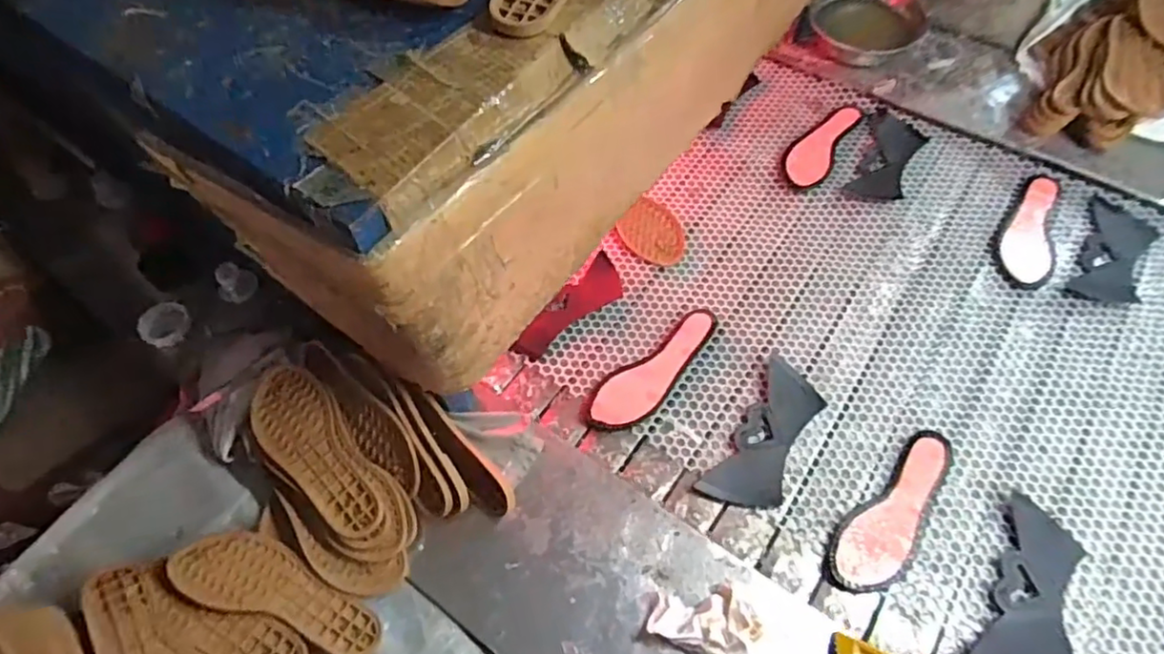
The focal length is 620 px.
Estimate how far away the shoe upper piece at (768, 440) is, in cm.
80.5
